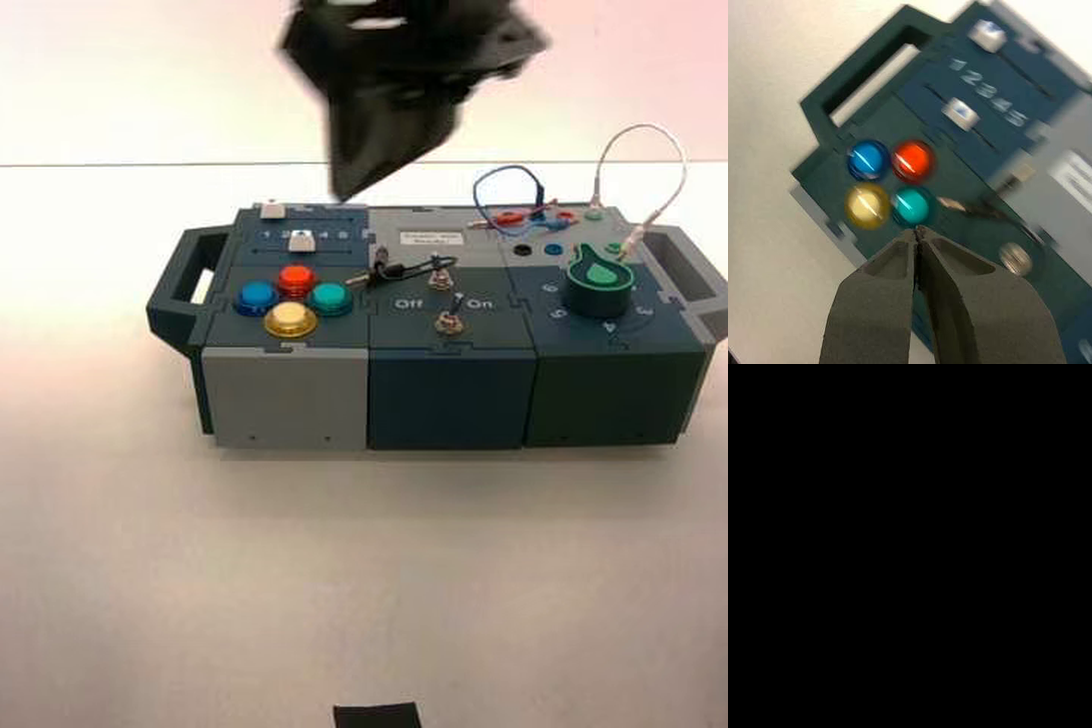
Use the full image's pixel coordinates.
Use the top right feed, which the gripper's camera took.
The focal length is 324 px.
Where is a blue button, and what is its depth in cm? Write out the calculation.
Location: (869, 159)
Opposite edges: (848, 160), (889, 160)
Size in the image = 889 − 848 = 41 px
Real size ≈ 3.0 cm
Distance = focal length × real size / size in the image = 324 × 3.0 / 41 = 23.7 cm
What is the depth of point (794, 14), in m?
0.36
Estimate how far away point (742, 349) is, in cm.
31.7
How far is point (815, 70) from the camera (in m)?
0.35
